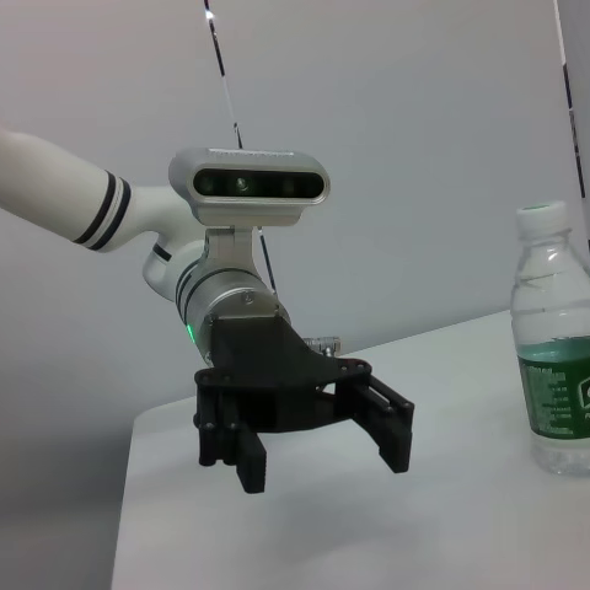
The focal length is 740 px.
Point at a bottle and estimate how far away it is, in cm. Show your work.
Pixel: (569, 357)
Endpoints: (541, 206), (583, 475)
Apparent span = √((583 − 541)² + (475 − 206)²) = 272 px
Actual span ≈ 17.6 cm
Distance = focal length × actual span ÷ apparent span = 740 × 17.6 ÷ 272 = 47.9 cm
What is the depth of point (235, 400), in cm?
37.2
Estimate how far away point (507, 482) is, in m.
0.505
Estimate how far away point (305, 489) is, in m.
0.561
